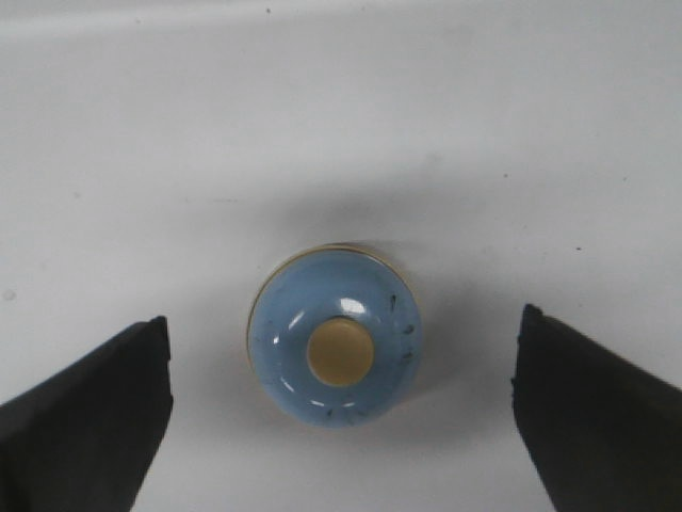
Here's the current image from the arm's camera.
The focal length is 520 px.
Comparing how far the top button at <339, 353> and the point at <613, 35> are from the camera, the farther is the point at <613, 35>.
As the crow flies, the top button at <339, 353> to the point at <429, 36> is 0.131 metres.
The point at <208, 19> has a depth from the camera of 0.206 metres.
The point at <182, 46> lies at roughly 0.204 metres from the camera.
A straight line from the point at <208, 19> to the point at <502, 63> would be 0.117 metres long.
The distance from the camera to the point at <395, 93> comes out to 0.207 metres.
